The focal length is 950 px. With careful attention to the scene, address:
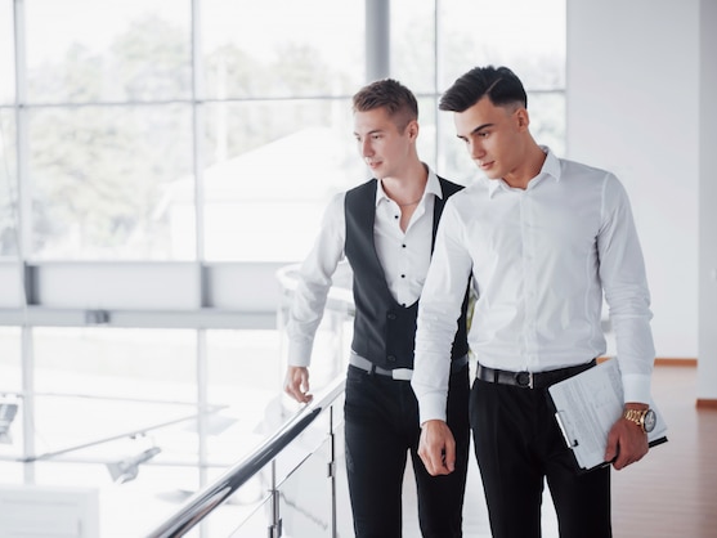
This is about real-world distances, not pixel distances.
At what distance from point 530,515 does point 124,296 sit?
9909 mm

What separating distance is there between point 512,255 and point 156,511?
36.0 feet

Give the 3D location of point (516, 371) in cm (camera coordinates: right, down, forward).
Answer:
(31, 20, 188)

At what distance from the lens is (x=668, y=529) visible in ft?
13.9

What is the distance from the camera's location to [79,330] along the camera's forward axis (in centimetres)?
1177

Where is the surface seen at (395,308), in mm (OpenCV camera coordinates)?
(90, 95, 2283)

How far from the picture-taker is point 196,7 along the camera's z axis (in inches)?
416

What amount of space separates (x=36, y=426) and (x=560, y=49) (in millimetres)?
7909

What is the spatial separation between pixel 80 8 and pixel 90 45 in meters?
0.46

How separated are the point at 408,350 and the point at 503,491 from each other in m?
0.47

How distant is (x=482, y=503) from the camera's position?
4.46m

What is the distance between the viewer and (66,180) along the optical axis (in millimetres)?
11493

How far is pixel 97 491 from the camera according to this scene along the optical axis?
10307 millimetres

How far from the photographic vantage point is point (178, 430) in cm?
1195

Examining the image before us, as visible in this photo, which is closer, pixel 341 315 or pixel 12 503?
pixel 341 315

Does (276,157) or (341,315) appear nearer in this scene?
(341,315)

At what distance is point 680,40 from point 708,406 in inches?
148

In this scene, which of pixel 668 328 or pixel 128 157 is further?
pixel 128 157

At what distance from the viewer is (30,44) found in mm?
11398

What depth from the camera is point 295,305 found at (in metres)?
2.48

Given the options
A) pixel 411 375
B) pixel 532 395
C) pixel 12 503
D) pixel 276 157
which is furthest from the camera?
pixel 276 157

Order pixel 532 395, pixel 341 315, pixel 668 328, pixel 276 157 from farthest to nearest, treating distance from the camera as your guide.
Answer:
pixel 276 157 > pixel 668 328 > pixel 341 315 > pixel 532 395

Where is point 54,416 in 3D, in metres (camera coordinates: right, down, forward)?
(-4.19, 2.03, 13.05)
